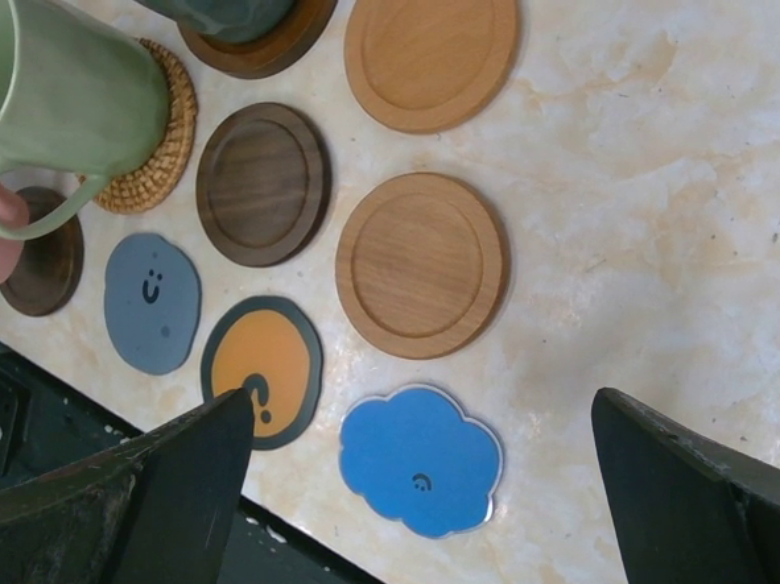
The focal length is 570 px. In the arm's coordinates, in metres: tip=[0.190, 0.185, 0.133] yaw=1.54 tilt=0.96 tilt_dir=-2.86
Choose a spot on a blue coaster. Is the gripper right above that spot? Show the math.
Blue coaster: at (419, 454)
Spot straight below the gripper: (532, 371)
Gap right in the image ≈ -0.058 m
Gap up in the image ≈ -0.043 m
Image right, in the arm's axes = (cos(yaw), sin(yaw)) = (cos(1.54), sin(1.54)) = (0.031, 1.000)
Image up, in the arm's axes = (-sin(yaw), cos(yaw)) = (-1.000, 0.031)
Move = gap right × image right + gap up × image up = -0.058 × (0.031, 1.000) + (-0.043) × (-1.000, 0.031) = (0.041, -0.059) m
New position = tip + move = (0.190, 0.185) + (0.041, -0.059) = (0.231, 0.126) m
Length of the move = √(0.041² + (-0.059)²) = 0.072 m
Lined up (within 0.02 m)? 0.072 ≥ 0.02, so no
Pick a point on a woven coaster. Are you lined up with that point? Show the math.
Woven coaster: at (135, 191)
Spot straight below the gripper: (532, 371)
Gap right in the image ≈ -0.245 m
Gap up in the image ≈ 0.104 m
Image right, in the arm's axes = (cos(yaw), sin(yaw)) = (cos(1.54), sin(1.54)) = (0.031, 1.000)
Image up, in the arm's axes = (-sin(yaw), cos(yaw)) = (-1.000, 0.031)
Move = gap right × image right + gap up × image up = -0.245 × (0.031, 1.000) + 0.104 × (-1.000, 0.031) = (-0.112, -0.242) m
New position = tip + move = (0.190, 0.185) + (-0.112, -0.242) = (0.078, -0.057) m
Length of the move = √((-0.112)² + (-0.242)²) = 0.267 m
Lined up (within 0.02 m)? 0.267 ≥ 0.02, so no
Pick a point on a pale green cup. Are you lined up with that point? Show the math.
Pale green cup: at (38, 88)
Spot straight below the gripper: (532, 371)
Gap right in the image ≈ -0.211 m
Gap up in the image ≈ 0.131 m
Image right, in the arm's axes = (cos(yaw), sin(yaw)) = (cos(1.54), sin(1.54)) = (0.031, 1.000)
Image up, in the arm's axes = (-sin(yaw), cos(yaw)) = (-1.000, 0.031)
Move = gap right × image right + gap up × image up = -0.211 × (0.031, 1.000) + 0.131 × (-1.000, 0.031) = (-0.138, -0.207) m
New position = tip + move = (0.190, 0.185) + (-0.138, -0.207) = (0.052, -0.022) m
Length of the move = √((-0.138)² + (-0.207)²) = 0.249 m
Lined up (within 0.02 m)? 0.249 ≥ 0.02, so no
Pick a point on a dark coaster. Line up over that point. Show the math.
Dark coaster: at (263, 177)
Spot straight below the gripper: (532, 371)
Gap right in the image ≈ -0.147 m
Gap up in the image ≈ 0.103 m
Image right, in the arm's axes = (cos(yaw), sin(yaw)) = (cos(1.54), sin(1.54)) = (0.031, 1.000)
Image up, in the arm's axes = (-sin(yaw), cos(yaw)) = (-1.000, 0.031)
Move = gap right × image right + gap up × image up = -0.147 × (0.031, 1.000) + 0.103 × (-1.000, 0.031) = (-0.108, -0.144) m
New position = tip + move = (0.190, 0.185) + (-0.108, -0.144) = (0.082, 0.041) m
Length of the move = √((-0.108)² + (-0.144)²) = 0.180 m
Lined up to begin with (within 0.02 m)? 0.180 ≥ 0.02, so no
